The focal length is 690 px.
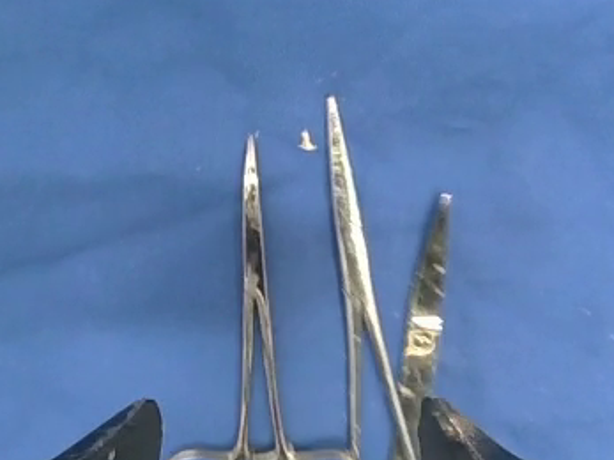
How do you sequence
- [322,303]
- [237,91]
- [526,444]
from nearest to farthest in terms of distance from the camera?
[237,91], [322,303], [526,444]

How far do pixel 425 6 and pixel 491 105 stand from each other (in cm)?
3.1

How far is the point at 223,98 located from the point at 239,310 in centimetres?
6.0

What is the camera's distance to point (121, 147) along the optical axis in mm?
179

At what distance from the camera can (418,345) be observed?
0.207m

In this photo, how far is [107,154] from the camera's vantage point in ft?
0.589

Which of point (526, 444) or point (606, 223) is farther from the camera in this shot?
point (526, 444)

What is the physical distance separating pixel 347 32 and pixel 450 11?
0.086 ft

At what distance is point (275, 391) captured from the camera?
0.207m

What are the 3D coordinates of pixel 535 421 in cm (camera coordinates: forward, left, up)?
(22.2, -7.6, -6.4)

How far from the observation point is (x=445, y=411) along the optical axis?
12.8 centimetres

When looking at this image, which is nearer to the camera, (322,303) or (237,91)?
(237,91)

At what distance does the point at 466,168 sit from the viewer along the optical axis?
19.1cm

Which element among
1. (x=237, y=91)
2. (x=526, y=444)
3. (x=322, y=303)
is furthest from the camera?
(x=526, y=444)

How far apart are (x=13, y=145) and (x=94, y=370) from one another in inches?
2.63

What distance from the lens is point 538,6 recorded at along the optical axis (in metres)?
0.178

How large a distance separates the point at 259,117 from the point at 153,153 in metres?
0.029

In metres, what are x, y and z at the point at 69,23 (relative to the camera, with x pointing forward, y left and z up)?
(0.169, 0.056, 0.048)

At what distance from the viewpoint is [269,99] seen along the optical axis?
0.589 feet

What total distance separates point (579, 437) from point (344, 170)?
126 millimetres

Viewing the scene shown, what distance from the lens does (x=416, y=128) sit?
18.6 centimetres

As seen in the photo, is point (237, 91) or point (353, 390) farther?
point (353, 390)

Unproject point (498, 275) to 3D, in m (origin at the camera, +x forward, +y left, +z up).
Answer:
(0.203, -0.057, -0.014)
